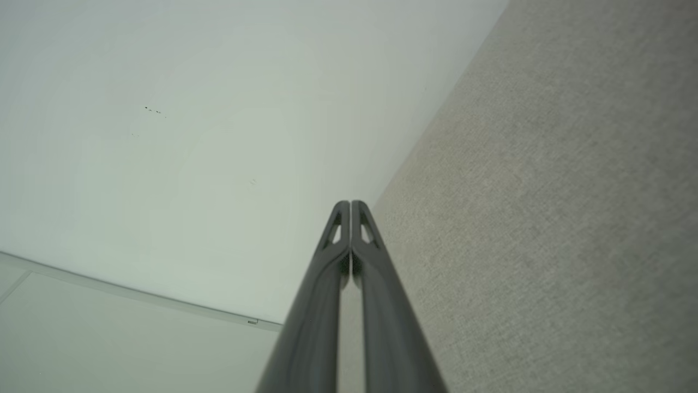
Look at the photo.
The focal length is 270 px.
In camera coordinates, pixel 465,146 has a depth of 264 millimetres.
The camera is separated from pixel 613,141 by 142 millimetres.
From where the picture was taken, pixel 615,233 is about 128 millimetres away.
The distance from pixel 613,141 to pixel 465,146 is 127 millimetres.
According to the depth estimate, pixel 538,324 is 146 millimetres from the camera.
